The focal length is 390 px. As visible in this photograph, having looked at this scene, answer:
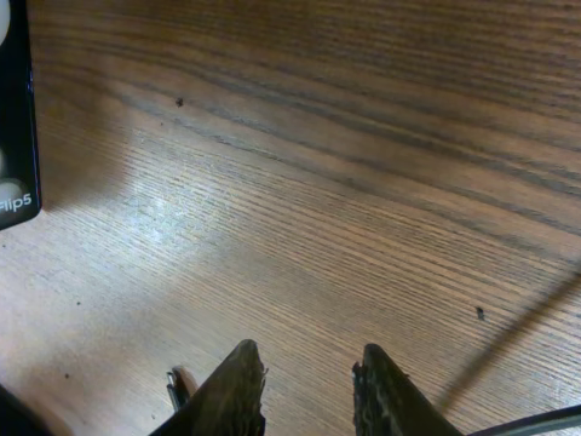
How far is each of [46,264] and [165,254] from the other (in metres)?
0.126

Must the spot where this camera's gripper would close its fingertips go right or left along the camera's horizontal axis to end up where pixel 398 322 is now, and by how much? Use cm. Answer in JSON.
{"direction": "right", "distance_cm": 3.5}

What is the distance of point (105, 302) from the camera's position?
0.248 meters

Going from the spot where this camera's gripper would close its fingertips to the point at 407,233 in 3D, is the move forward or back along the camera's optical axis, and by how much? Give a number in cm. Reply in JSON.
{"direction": "forward", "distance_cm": 3.6}

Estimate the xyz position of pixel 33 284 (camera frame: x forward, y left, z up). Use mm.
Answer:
(295, 187, -48)

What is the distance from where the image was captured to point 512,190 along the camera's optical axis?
0.110m

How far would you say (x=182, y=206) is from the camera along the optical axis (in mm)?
186

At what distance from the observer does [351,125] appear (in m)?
0.130

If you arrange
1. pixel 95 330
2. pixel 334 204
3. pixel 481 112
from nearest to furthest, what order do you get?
pixel 481 112 → pixel 334 204 → pixel 95 330

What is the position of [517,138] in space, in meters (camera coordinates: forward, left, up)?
(0.105, -0.063, 0.022)

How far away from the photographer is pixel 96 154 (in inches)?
8.24

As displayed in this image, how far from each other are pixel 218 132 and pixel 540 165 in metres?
0.115

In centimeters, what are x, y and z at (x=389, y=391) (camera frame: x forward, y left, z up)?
(6.7, -1.7, -3.0)

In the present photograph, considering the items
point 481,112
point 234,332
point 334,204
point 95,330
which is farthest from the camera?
point 95,330

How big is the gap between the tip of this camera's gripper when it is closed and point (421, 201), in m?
0.063

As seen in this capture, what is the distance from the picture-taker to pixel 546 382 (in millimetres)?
120

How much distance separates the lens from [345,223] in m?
0.142

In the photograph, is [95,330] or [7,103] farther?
[95,330]

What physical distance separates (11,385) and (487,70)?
18.54 inches

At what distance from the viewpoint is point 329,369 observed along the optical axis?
167 millimetres

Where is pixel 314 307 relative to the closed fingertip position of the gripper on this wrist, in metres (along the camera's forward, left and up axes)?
(0.067, -0.005, -0.002)

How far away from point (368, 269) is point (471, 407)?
61 millimetres

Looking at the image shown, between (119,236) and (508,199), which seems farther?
(119,236)

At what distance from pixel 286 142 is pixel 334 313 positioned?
0.229ft

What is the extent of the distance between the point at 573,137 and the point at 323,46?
7.8 centimetres

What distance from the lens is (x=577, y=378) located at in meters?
0.115

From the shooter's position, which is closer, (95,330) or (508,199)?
(508,199)
